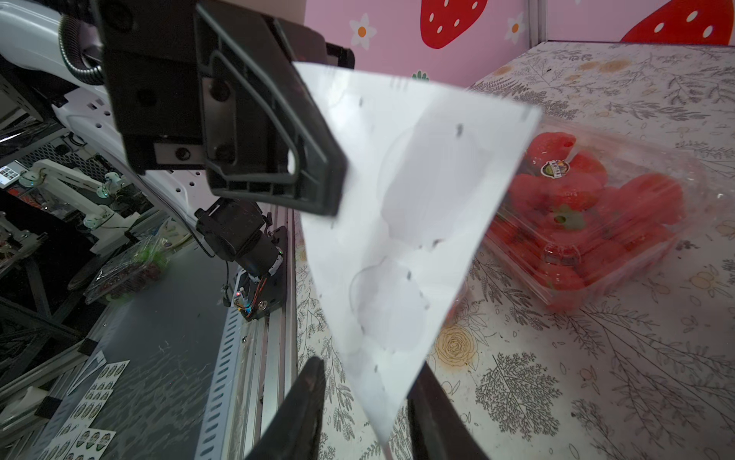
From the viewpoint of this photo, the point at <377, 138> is 2.4 in away.
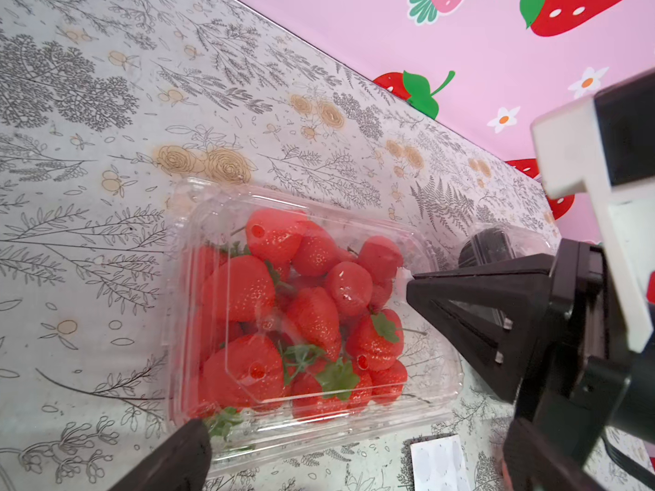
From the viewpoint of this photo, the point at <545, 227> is 23.9 in away.
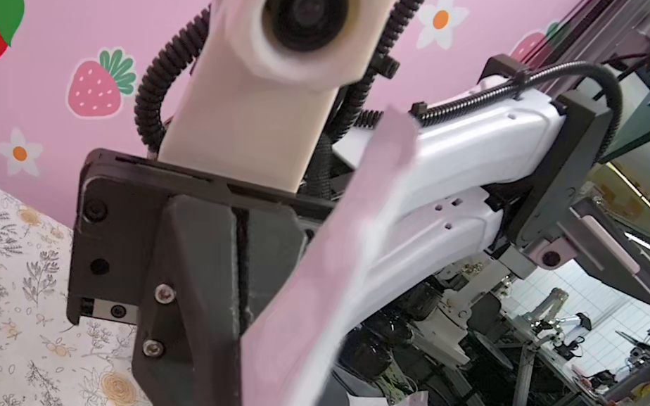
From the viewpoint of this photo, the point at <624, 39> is 26.9 in away.
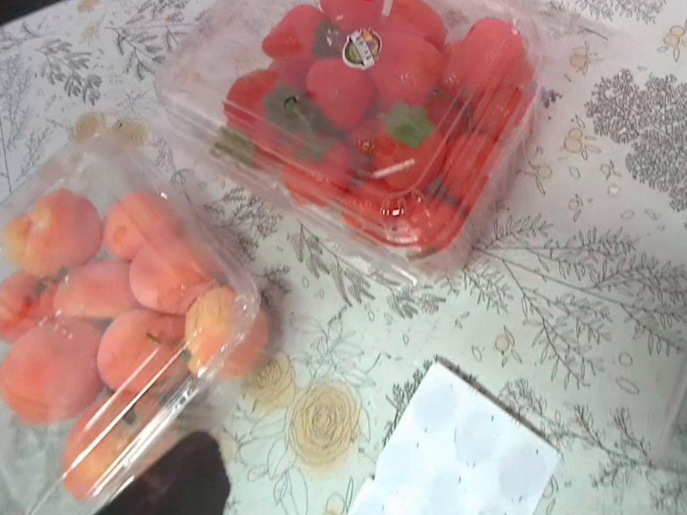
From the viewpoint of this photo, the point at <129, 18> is 19.5 in away.
